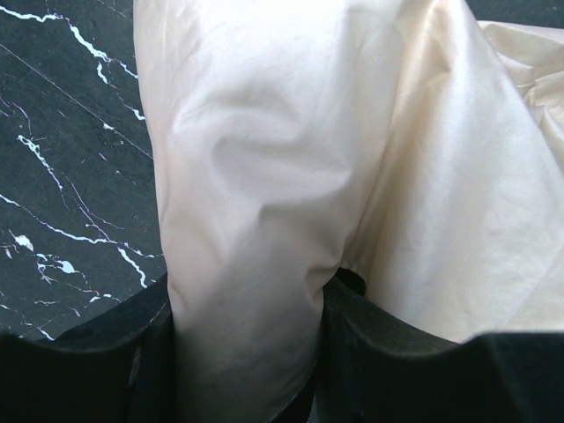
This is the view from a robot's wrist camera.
**camera to the spot at (147, 218) distance pls
I need it in centimeters. Number only.**
15.9

**camera to the spot at (215, 31) distance pls
I need it in centimeters. Number only.**
10.6

**camera to the spot at (475, 228) distance pls
I need it in centimeters. Number only.**
14.9

**camera to the spot at (39, 379) distance pls
I need it in centimeters. Number only.**
4.3

**camera to the spot at (374, 387) distance pls
I need it in centimeters. Number only.**
6.3

